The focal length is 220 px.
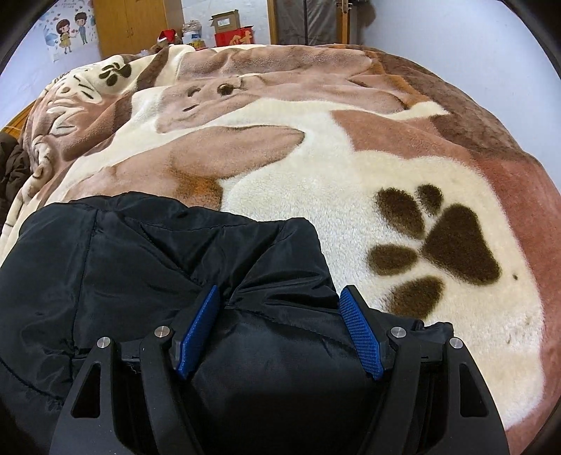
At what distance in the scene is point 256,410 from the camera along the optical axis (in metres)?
0.06

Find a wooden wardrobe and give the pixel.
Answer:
[133, 21]

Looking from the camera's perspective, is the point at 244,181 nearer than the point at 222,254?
No

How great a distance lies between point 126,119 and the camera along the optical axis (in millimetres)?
361

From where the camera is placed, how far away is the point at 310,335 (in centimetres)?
9.5

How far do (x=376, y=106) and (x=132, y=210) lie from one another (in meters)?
0.34

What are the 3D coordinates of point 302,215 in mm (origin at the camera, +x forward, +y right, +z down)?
(158, 17, -15)

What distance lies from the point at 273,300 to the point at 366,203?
102 millimetres

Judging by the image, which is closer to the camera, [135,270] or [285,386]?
[285,386]

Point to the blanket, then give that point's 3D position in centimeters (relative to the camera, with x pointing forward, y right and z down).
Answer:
(350,168), at (17.7, 6.3, -5.9)

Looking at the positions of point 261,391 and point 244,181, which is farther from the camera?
point 244,181

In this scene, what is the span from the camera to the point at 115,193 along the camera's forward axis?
0.20 m

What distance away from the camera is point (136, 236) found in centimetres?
13.4

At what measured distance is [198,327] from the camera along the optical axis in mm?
81

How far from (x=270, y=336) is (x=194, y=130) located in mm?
281

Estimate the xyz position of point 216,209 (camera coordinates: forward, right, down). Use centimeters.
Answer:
(16.8, -5.0, -2.1)

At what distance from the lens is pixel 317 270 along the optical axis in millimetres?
123

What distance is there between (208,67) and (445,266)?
659 millimetres

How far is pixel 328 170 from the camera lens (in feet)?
0.58
